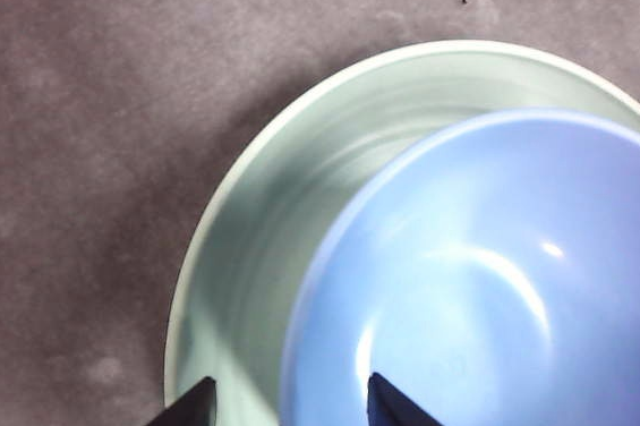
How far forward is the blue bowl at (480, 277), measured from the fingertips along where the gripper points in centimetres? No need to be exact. 5 centimetres
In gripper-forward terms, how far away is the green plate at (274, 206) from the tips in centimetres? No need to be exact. 5 centimetres
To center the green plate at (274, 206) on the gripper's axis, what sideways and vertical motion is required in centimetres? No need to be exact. Left by 1 centimetre / up by 3 centimetres
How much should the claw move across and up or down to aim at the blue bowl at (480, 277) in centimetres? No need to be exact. Right by 6 centimetres / up by 1 centimetre
